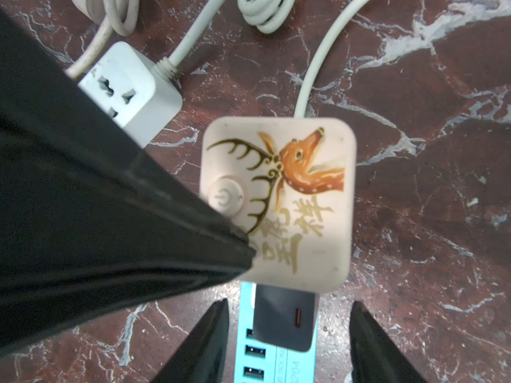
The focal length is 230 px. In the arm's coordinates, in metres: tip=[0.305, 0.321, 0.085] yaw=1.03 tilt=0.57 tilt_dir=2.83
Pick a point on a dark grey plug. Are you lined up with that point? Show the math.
Dark grey plug: at (284, 319)
Spot straight below the gripper: (288, 306)
Error right in the image: about -0.002 m
Error up in the image: about -0.006 m
Image right, in the arm's axes = (cos(yaw), sin(yaw)) = (cos(1.03), sin(1.03)) = (0.515, 0.857)
Image up, in the arm's axes = (-sin(yaw), cos(yaw)) = (-0.857, 0.515)
Move = error right * image right + error up * image up = -0.002 * (0.515, 0.857) + (-0.006) * (-0.857, 0.515) = (0.004, -0.005) m
New position = tip + move = (0.305, 0.321) + (0.004, -0.005) = (0.309, 0.316) m
Length of the move = sqrt(0.004^2 + (-0.005)^2) = 0.006 m
Lined up (within 0.02 m)? 0.006 < 0.02, so yes
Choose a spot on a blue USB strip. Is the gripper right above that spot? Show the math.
Blue USB strip: at (271, 366)
Spot straight below the gripper: (288, 306)
Error right in the image: about -0.015 m
Error up in the image: about -0.049 m
Image right, in the arm's axes = (cos(yaw), sin(yaw)) = (cos(1.03), sin(1.03)) = (0.515, 0.857)
Image up, in the arm's axes = (-sin(yaw), cos(yaw)) = (-0.857, 0.515)
Move = error right * image right + error up * image up = -0.015 * (0.515, 0.857) + (-0.049) * (-0.857, 0.515) = (0.034, -0.038) m
New position = tip + move = (0.305, 0.321) + (0.034, -0.038) = (0.339, 0.283) m
Length of the move = sqrt(0.034^2 + (-0.038)^2) = 0.051 m
Lined up (within 0.02 m)? 0.051 >= 0.02, so no
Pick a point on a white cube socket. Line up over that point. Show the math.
White cube socket: at (133, 90)
Spot straight below the gripper: (288, 306)
Error right in the image: about -0.114 m
Error up in the image: about 0.117 m
Image right, in the arm's axes = (cos(yaw), sin(yaw)) = (cos(1.03), sin(1.03)) = (0.515, 0.857)
Image up, in the arm's axes = (-sin(yaw), cos(yaw)) = (-0.857, 0.515)
Move = error right * image right + error up * image up = -0.114 * (0.515, 0.857) + 0.117 * (-0.857, 0.515) = (-0.159, -0.037) m
New position = tip + move = (0.305, 0.321) + (-0.159, -0.037) = (0.146, 0.284) m
Length of the move = sqrt((-0.159)^2 + (-0.037)^2) = 0.163 m
Lined up to begin with (within 0.02 m)? 0.163 >= 0.02, so no
